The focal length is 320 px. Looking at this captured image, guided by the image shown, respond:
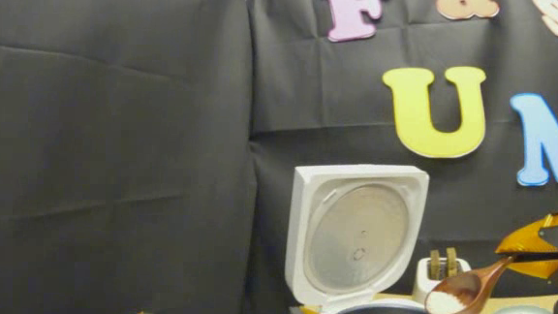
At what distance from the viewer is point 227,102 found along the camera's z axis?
1.105 m

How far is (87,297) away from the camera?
0.567 m

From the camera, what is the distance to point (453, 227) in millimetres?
821

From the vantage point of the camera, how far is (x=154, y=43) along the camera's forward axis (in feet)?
2.729

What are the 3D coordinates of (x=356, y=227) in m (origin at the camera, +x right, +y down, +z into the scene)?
(0.127, 0.124, 0.476)

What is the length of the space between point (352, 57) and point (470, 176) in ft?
1.988

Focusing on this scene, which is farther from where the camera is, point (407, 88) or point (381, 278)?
point (407, 88)

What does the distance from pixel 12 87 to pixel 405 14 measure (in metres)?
1.233

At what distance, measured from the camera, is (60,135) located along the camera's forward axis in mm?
564

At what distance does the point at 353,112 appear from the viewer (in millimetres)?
1024

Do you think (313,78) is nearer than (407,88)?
No

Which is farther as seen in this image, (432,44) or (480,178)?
(432,44)

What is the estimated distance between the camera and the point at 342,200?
0.454 meters

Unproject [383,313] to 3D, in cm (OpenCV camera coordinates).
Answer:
(20.7, 31.3, 47.9)

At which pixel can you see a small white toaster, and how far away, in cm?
(443, 273), 58.3 cm

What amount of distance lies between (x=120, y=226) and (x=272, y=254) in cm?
58.3

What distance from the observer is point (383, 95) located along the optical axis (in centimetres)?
98.0

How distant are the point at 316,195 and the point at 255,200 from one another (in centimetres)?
75.0
